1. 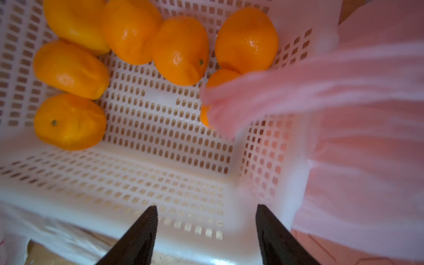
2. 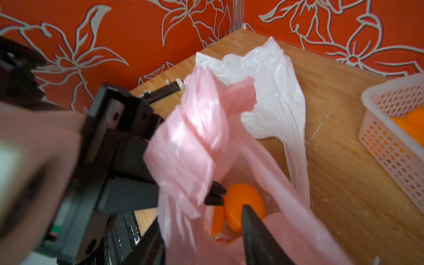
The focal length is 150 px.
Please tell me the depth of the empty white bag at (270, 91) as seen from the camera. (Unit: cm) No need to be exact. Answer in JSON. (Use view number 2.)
{"answer_cm": 39}
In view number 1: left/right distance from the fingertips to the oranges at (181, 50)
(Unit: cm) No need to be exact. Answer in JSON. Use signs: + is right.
{"right_cm": -3}
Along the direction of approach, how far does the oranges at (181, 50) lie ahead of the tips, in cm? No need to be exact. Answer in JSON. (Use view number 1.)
{"answer_cm": 12}
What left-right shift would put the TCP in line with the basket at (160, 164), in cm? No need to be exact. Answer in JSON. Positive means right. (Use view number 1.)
{"right_cm": -7}
